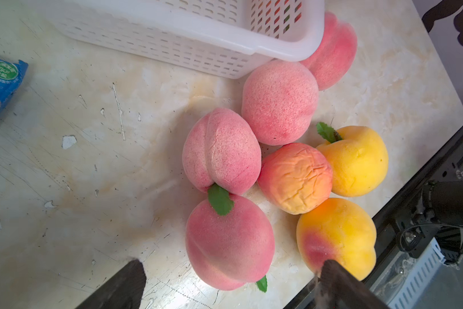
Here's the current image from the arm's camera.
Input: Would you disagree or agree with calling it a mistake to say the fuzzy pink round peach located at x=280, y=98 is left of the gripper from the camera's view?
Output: Agree
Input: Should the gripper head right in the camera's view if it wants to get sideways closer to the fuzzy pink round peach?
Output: Yes
